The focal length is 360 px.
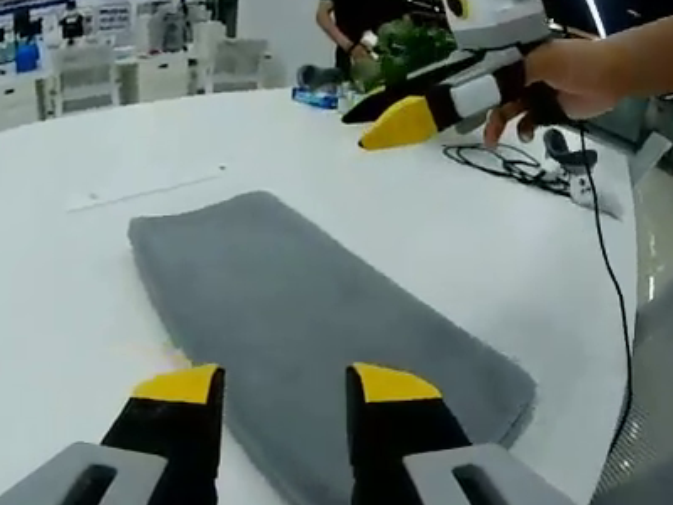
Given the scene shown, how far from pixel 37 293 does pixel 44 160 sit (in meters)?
0.398

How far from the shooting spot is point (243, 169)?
20.89 inches

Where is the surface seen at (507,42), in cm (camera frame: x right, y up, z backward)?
(12.8, 14.3, -20.3)

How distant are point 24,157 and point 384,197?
67.6 cm

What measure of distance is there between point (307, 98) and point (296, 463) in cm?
98.4

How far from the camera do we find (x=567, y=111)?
0.793 feet

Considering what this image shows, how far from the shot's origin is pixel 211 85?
2.421 meters

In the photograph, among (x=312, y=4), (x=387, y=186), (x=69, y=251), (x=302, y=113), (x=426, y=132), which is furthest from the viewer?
(x=312, y=4)

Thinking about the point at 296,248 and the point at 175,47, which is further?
the point at 175,47

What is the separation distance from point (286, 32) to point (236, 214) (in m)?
3.159

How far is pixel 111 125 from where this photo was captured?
26.18 inches

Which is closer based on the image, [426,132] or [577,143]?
[426,132]

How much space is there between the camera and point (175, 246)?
306 mm

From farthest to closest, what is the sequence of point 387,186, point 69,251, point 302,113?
point 302,113 → point 387,186 → point 69,251

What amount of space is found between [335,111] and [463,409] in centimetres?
89.5

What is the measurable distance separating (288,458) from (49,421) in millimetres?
157

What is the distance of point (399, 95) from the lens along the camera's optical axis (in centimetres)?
26.7

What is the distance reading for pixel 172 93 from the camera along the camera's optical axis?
228.6 centimetres

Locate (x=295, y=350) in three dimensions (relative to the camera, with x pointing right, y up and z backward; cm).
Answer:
(-2.8, -6.9, -24.3)

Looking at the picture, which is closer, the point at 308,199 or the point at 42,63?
the point at 308,199

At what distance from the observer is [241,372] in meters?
0.221

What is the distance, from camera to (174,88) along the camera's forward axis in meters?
2.273

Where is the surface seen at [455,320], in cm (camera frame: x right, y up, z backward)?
(10.7, -6.3, -30.7)
